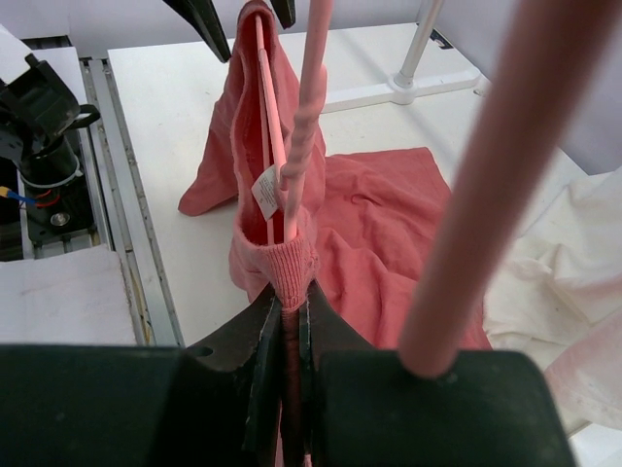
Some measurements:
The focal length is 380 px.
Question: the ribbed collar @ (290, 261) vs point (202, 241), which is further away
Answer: Point (202, 241)

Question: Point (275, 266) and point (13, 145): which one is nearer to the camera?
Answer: Point (275, 266)

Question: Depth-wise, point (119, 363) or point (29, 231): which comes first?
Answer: Point (119, 363)

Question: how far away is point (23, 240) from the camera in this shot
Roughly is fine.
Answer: Around 0.43 m

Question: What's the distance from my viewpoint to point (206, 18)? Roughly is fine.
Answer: Around 0.22 m

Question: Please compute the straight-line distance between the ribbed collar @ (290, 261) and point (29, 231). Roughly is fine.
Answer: Around 0.46 m

